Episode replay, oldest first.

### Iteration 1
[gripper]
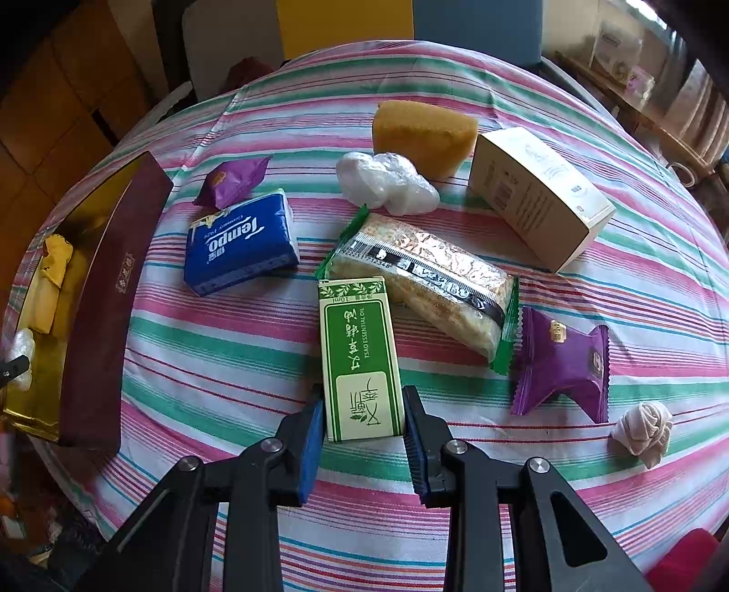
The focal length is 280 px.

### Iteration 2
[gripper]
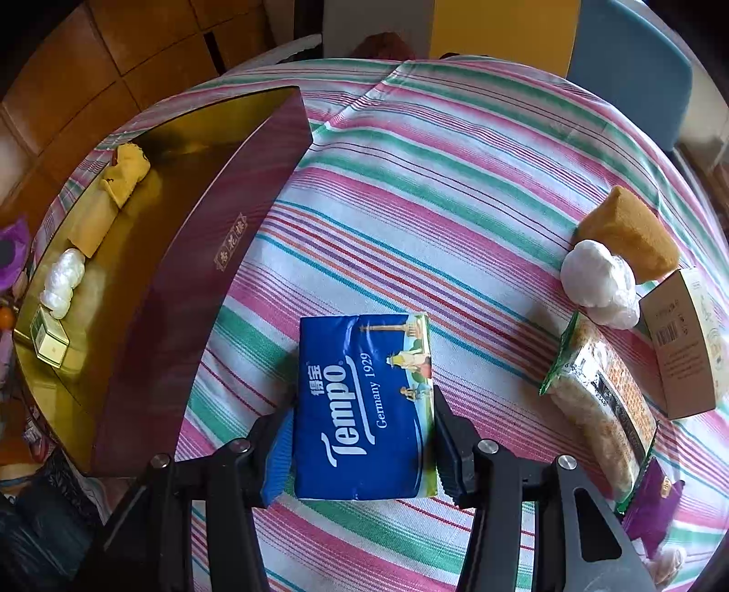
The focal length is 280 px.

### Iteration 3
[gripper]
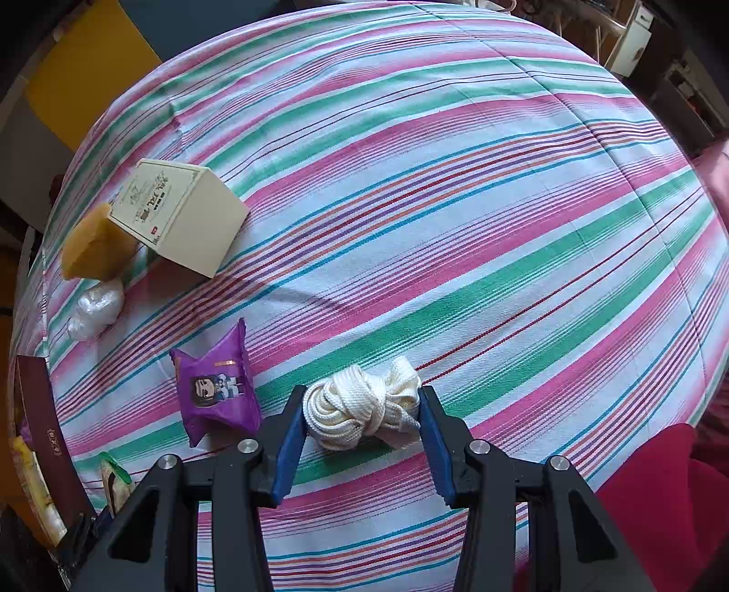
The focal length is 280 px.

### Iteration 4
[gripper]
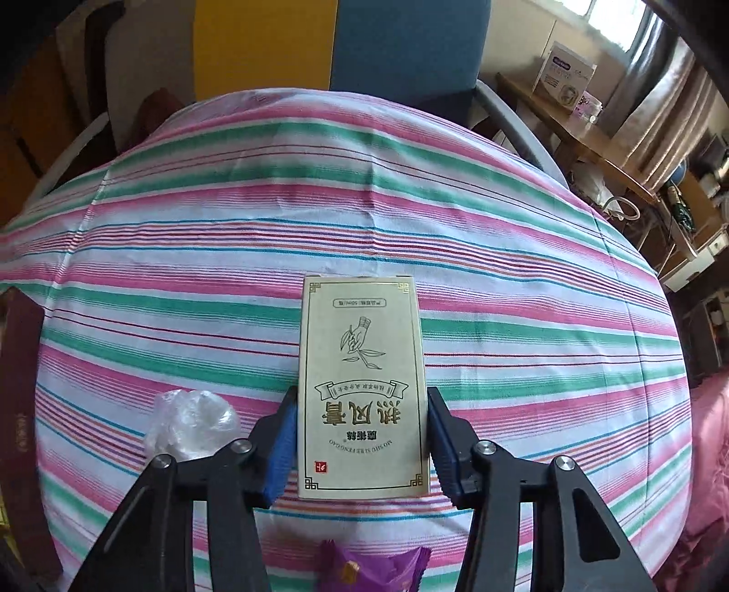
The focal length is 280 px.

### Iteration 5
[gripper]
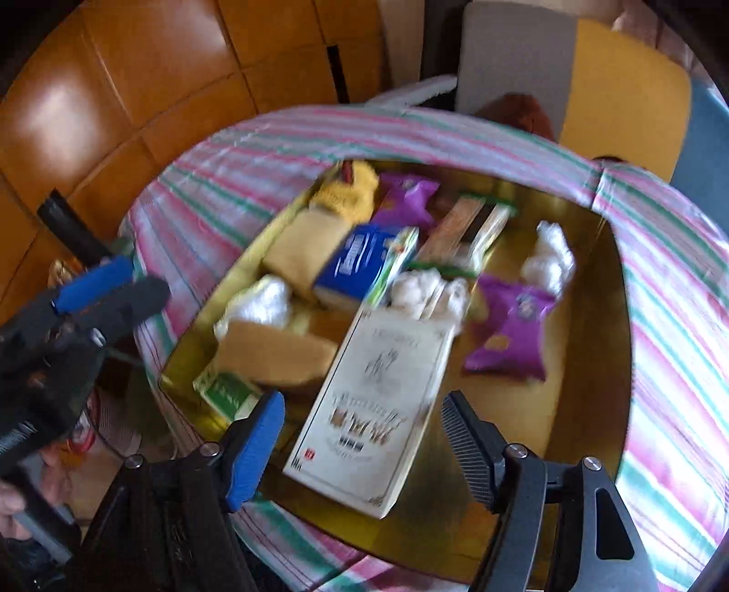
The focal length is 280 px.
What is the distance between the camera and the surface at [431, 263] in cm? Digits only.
18.9
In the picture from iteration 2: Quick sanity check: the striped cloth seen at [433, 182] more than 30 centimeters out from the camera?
no
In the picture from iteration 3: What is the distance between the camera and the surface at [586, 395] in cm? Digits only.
11.2
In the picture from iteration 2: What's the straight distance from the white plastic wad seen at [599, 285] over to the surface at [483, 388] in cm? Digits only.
8.0
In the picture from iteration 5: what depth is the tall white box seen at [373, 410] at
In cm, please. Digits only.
11.8
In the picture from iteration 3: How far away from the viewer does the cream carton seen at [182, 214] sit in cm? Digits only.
11.5
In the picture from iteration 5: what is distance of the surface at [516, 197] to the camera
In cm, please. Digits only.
20.7
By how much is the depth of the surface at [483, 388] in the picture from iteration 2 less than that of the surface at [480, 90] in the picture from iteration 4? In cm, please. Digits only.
37.0
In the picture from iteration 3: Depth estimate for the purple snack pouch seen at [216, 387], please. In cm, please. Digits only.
11.3
